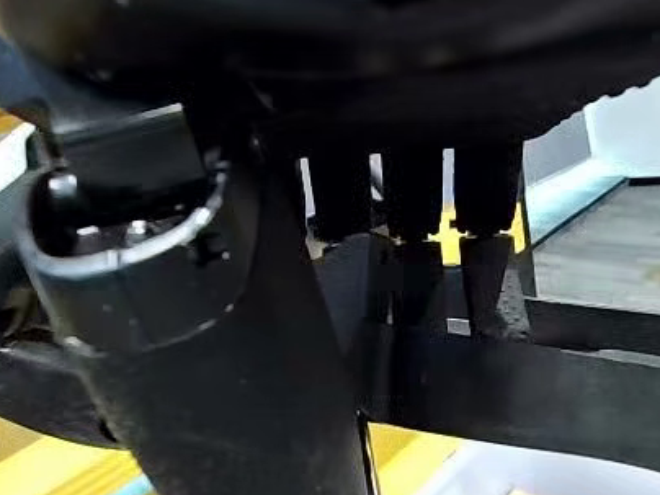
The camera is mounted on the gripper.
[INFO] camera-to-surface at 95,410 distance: 191 mm
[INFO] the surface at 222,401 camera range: 69 mm
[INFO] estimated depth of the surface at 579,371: 94 mm
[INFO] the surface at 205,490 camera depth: 76 mm
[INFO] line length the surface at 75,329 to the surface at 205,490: 33 mm
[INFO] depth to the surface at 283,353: 70 mm
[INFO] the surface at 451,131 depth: 78 mm
